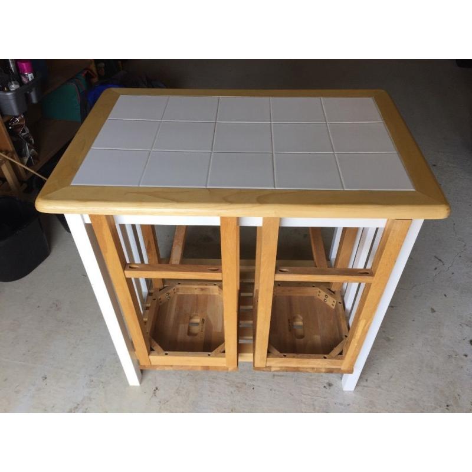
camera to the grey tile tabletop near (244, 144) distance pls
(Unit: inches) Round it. 50
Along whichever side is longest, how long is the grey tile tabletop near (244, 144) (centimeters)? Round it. 61
